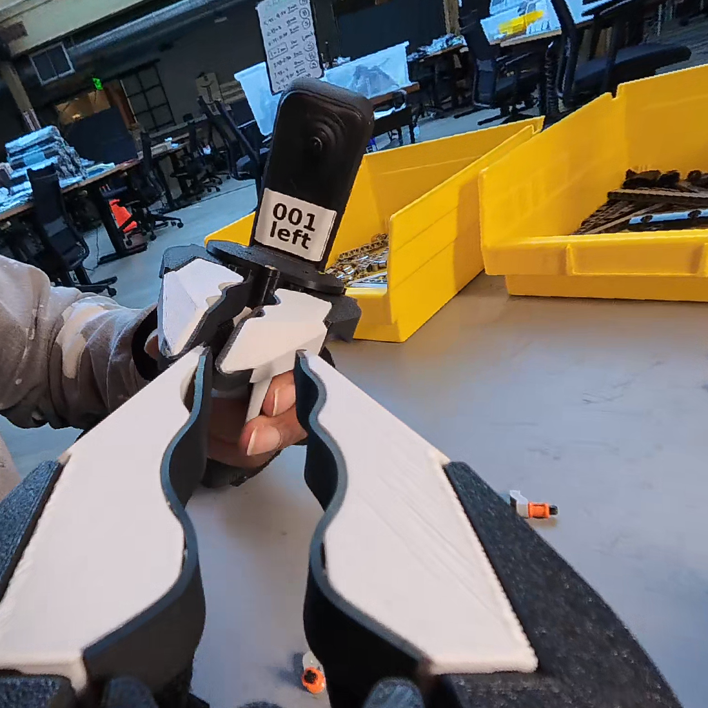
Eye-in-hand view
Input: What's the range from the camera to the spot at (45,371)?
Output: 15.0 inches
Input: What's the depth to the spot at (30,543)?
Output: 2.7 inches
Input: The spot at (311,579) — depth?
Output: 2.9 inches
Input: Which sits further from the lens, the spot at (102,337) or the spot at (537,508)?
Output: the spot at (102,337)
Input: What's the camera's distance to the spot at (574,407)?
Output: 12.5 inches
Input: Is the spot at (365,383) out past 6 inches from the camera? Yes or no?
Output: yes
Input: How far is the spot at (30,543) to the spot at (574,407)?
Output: 11.8 inches
